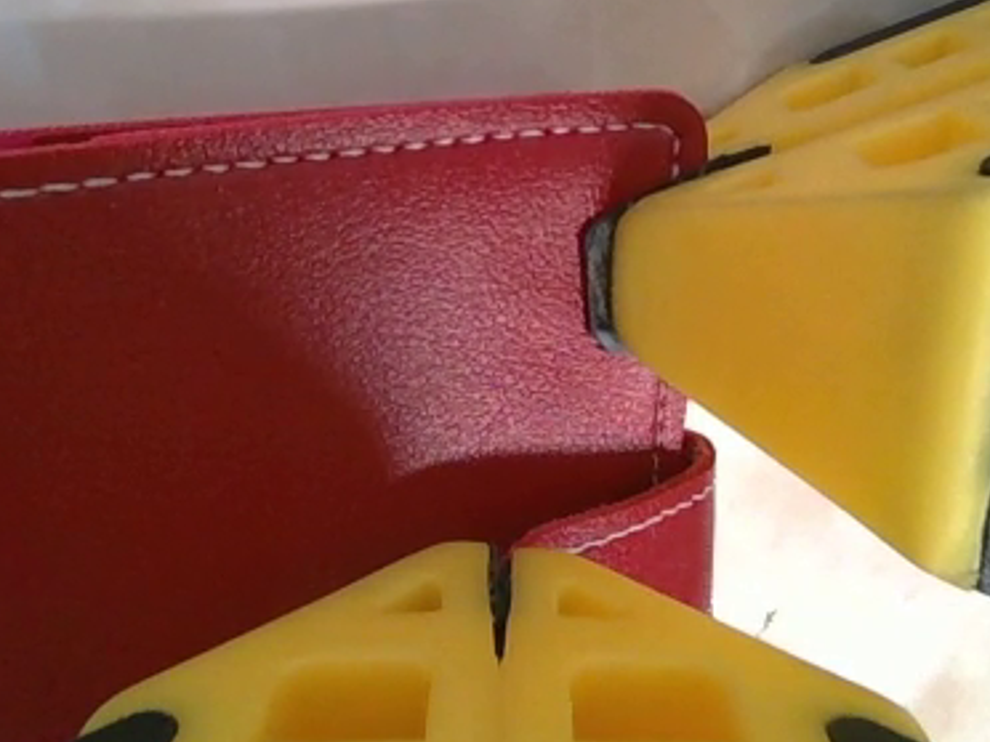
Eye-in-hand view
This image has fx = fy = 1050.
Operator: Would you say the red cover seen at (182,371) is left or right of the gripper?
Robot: left
